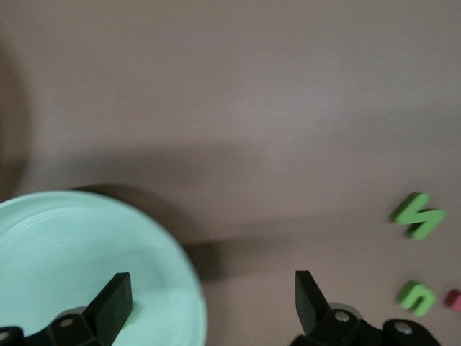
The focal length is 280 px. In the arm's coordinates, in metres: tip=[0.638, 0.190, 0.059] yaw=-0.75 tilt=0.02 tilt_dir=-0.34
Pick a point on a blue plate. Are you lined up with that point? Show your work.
Blue plate: pixel (66, 241)
Going straight down, the gripper lands at: (216, 238)
Gap right in the image ≈ -0.116 m
Gap up in the image ≈ 0.004 m
Image right, in the arm's axes = (cos(yaw), sin(yaw)) = (cos(-0.75), sin(-0.75)) = (0.732, -0.682)
Image up, in the arm's axes = (-sin(yaw), cos(yaw)) = (0.682, 0.732)
Move = gap right × image right + gap up × image up = -0.116 × (0.732, -0.682) + 0.004 × (0.682, 0.732) = (-0.082, 0.082) m
Goal = tip + move = (0.638, 0.190) + (-0.082, 0.082) = (0.556, 0.272) m
Length of the move = √((-0.082)² + 0.082²) = 0.116 m
Lined up (within 0.02 m)? 0.116 ≥ 0.02, so no
